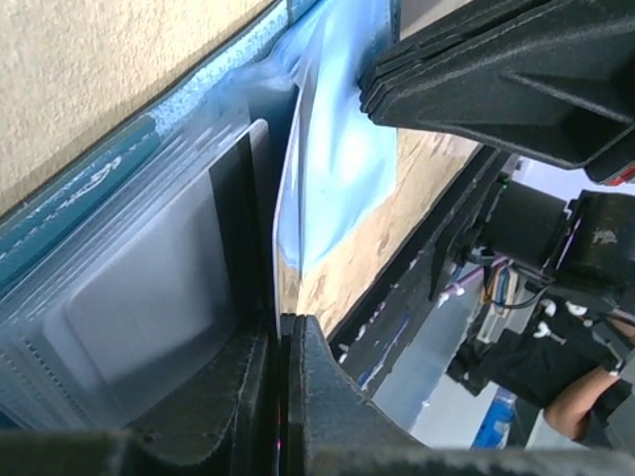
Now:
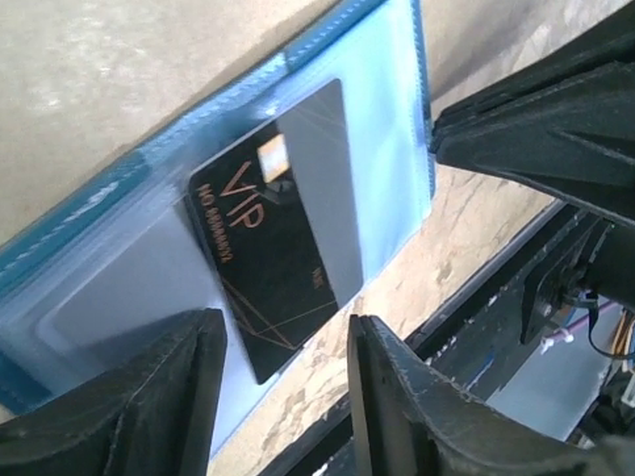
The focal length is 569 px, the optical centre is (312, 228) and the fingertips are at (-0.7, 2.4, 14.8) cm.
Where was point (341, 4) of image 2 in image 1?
out of view
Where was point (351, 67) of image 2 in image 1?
[340, 21]
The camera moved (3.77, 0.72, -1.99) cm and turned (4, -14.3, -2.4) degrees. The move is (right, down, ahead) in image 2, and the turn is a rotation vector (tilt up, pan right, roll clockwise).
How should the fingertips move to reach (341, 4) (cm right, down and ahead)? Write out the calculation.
Same point in image 1: out of view, so can't triangulate
Estimated depth ≈ 15.3 cm
Right of the camera = (x - centre x) × depth / focal length = (341 - 312) × 15.3 / 569 = 0.8 cm
Down from the camera = (y - centre y) × depth / focal length = (4 - 228) × 15.3 / 569 = -6.0 cm
Offset = (right, down, depth) - fingertips = (0.8, -6.0, 15.3) - (-0.7, 2.4, 14.8) = (1.5, -8.4, 0.5) cm
Is that point where the fingertips would close? no
